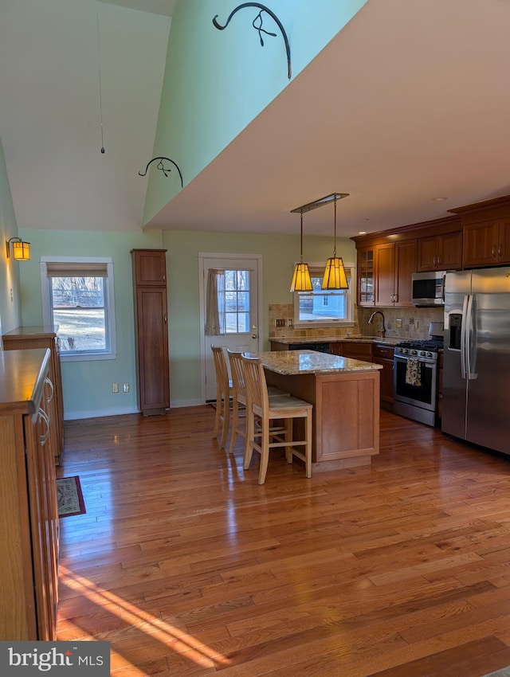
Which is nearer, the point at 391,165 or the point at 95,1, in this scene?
the point at 391,165

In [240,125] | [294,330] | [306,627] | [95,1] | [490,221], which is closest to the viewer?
[306,627]

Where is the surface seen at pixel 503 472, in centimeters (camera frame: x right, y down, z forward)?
(209, 113, 387)

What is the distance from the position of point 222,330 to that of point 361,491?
131 inches

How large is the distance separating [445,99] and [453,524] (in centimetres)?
249

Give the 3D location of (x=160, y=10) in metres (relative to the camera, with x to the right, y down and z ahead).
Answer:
(-0.76, -2.62, 3.67)

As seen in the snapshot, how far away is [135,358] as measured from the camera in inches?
232

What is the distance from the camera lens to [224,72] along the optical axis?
8.86ft

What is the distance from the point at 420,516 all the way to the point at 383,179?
2402 mm

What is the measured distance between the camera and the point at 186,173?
3598 mm

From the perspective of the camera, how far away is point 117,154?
471 cm

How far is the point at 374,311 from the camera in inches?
272

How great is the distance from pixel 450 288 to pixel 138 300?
11.4 ft

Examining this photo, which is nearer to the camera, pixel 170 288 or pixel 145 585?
pixel 145 585

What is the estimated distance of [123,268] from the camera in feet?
18.9

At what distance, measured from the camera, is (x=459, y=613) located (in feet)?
7.02

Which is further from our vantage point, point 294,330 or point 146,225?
point 294,330

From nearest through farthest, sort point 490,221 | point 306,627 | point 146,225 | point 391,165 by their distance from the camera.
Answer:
point 306,627 → point 391,165 → point 490,221 → point 146,225

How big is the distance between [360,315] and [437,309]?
140 cm

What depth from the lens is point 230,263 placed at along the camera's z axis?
20.7 feet

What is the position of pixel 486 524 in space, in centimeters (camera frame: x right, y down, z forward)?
(150, 121, 298)

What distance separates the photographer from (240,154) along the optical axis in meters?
2.81

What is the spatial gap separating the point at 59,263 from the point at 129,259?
0.82m
